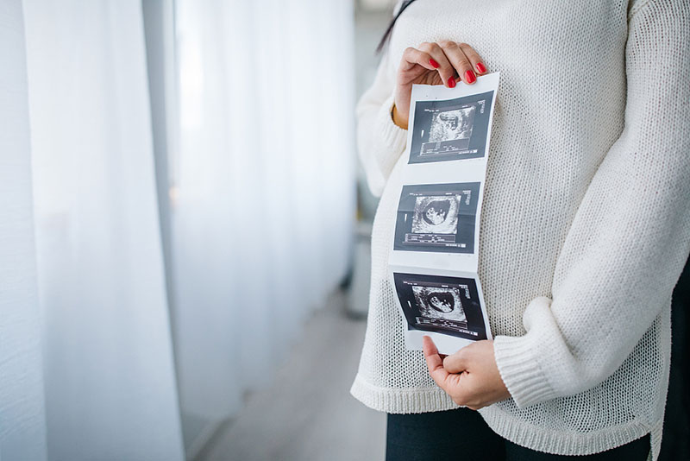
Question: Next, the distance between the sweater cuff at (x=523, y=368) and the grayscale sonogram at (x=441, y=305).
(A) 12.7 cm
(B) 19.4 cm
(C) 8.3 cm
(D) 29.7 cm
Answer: (A) 12.7 cm

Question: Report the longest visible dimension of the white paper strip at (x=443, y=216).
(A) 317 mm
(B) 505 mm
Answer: (A) 317 mm

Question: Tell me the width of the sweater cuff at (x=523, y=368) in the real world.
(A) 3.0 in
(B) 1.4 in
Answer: (A) 3.0 in

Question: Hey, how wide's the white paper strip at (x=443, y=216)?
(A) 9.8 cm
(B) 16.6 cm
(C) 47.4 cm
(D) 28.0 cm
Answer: (A) 9.8 cm

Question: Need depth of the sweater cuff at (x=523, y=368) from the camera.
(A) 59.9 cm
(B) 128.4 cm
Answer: (A) 59.9 cm

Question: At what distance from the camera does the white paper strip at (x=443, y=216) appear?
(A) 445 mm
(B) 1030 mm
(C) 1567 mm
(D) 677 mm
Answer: (D) 677 mm

